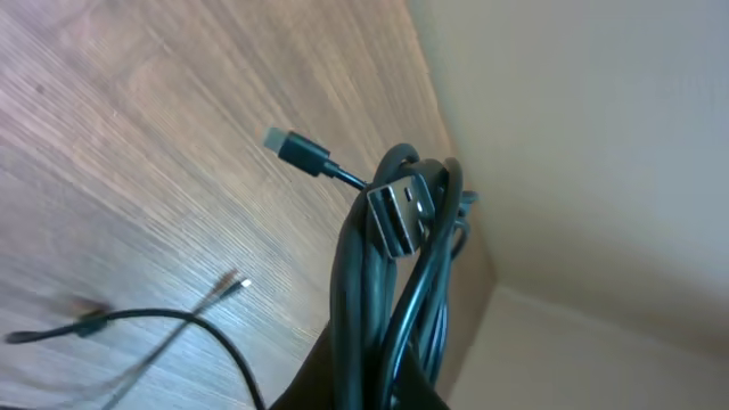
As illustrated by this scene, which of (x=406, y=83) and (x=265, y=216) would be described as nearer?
(x=265, y=216)

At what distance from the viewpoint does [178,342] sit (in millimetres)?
305

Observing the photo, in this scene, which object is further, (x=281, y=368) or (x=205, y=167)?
(x=281, y=368)

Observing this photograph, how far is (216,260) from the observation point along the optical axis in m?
0.318

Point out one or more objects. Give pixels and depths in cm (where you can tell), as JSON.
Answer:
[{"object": "small plug", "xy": [234, 283], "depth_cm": 33.7}, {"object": "single thin strand", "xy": [170, 313]}, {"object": "silvery plug", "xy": [398, 216], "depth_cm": 8.3}, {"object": "smaller plug", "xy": [294, 148]}]

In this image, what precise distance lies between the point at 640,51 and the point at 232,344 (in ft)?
1.653

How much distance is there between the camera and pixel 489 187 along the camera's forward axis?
679 mm

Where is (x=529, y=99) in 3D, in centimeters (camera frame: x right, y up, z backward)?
(21.9, 14.2, -49.2)

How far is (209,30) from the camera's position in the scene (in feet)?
0.902

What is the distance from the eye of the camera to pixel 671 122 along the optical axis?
0.420 m

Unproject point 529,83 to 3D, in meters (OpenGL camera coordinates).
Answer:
(0.211, 0.158, -0.474)

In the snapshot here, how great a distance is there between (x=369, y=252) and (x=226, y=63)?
26.6 centimetres

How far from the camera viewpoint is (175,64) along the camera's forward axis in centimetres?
26.2

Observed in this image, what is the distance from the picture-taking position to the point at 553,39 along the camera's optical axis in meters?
0.414

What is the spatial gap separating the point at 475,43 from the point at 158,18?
36.4 centimetres

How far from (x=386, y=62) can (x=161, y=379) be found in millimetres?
398

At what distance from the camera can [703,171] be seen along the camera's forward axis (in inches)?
17.69

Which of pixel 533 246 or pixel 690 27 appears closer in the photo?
pixel 690 27
